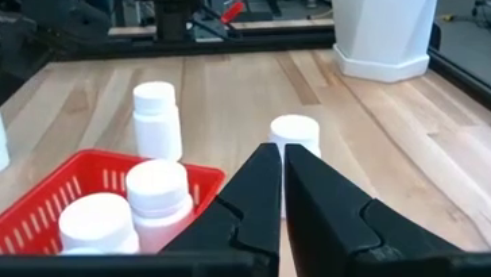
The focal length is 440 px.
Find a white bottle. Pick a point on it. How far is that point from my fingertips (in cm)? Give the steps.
Where the fingertips would meet: at (292, 166), depth ≈ 10.9 cm
White bottle: at (157, 110), depth ≈ 38.1 cm
Forward = object depth − fingertip depth = 38.1 − 10.9 = 27.2 cm
Right of the fingertips ≈ -9.1 cm
Down from the fingertips ≈ -0.2 cm
Distance = √(forward² + right² + down²) = √(27.2² + (-9.1)² + (-0.2)²) = 28.7 cm
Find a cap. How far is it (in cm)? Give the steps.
Location: (157, 180)
Edges: (127, 188), (188, 188)
Apparent size = 188 − 127 = 61 px
Real size ≈ 3.4 cm
Depth = focal length × real size / apparent size = 440 × 3.4 / 61 = 24.5 cm
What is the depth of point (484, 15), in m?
3.835
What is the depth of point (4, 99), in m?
0.360
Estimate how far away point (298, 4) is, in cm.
386.3
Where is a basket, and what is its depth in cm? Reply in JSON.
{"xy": [22, 234], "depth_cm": 26.3}
